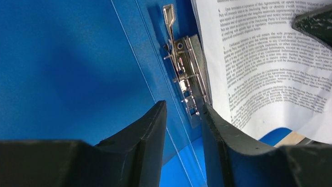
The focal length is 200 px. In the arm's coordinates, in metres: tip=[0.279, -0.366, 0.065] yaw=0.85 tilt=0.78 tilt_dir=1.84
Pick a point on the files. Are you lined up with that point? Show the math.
Files: at (268, 54)
Where the gripper would land if it went straight down: (157, 90)
Gap right in the image ≈ 0.142 m
Gap up in the image ≈ 0.030 m
Image right, in the arm's axes = (cos(yaw), sin(yaw)) = (cos(0.85), sin(0.85)) = (0.660, 0.751)
Image up, in the arm's axes = (-sin(yaw), cos(yaw)) = (-0.751, 0.660)
Move = gap right × image right + gap up × image up = 0.142 × (0.660, 0.751) + 0.030 × (-0.751, 0.660) = (0.071, 0.126) m
Target = tip + move = (0.279, -0.366) + (0.071, 0.126) = (0.350, -0.240) m
Distance to move = √(0.071² + 0.126²) = 0.145 m
Lined up (within 0.02 m)? 0.145 ≥ 0.02, so no
